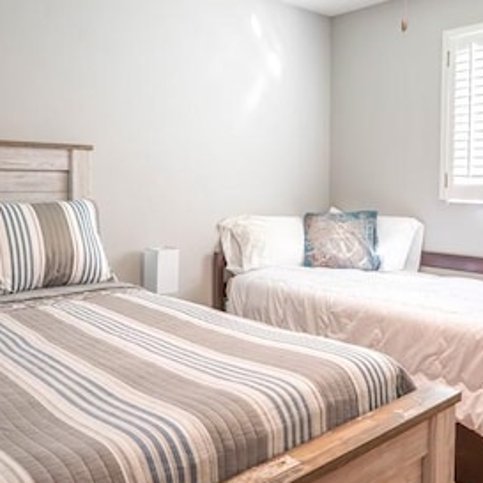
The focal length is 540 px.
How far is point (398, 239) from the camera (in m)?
3.332
